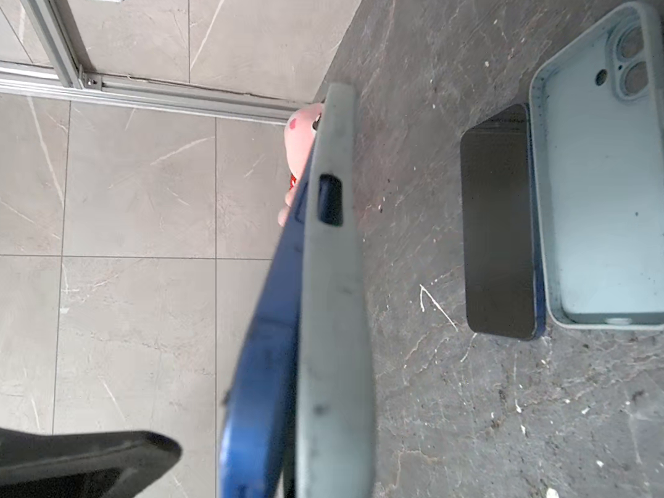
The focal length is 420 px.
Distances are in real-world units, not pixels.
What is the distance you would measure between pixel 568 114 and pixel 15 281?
78.5 centimetres

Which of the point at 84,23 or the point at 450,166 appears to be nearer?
the point at 450,166

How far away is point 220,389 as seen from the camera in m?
0.73

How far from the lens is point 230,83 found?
0.80m

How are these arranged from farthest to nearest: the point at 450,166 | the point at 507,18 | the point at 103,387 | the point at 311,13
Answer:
the point at 103,387
the point at 311,13
the point at 450,166
the point at 507,18

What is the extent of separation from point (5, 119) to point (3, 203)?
0.460 ft

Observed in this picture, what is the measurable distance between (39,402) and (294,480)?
761 mm

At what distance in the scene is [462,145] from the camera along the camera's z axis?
333mm

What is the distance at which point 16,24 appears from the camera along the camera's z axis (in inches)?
24.48

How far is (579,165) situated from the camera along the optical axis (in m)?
0.24

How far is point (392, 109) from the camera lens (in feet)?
1.56

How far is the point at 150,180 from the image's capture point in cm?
76.4

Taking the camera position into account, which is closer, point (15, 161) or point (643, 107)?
point (643, 107)

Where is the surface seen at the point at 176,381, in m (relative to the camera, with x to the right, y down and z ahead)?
(-0.273, 0.217, 0.711)

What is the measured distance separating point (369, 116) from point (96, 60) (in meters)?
0.51

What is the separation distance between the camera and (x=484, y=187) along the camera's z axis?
12.18 inches

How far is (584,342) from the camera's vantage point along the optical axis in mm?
238

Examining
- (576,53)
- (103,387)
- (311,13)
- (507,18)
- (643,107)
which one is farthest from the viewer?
(103,387)

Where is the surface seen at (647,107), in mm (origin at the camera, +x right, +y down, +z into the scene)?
(155, -65, 209)

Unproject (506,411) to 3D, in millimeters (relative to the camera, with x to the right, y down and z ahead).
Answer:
(123, 109, 292)

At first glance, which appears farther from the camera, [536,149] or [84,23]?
[84,23]

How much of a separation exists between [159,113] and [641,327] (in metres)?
0.81

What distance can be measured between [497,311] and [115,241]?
0.66 m
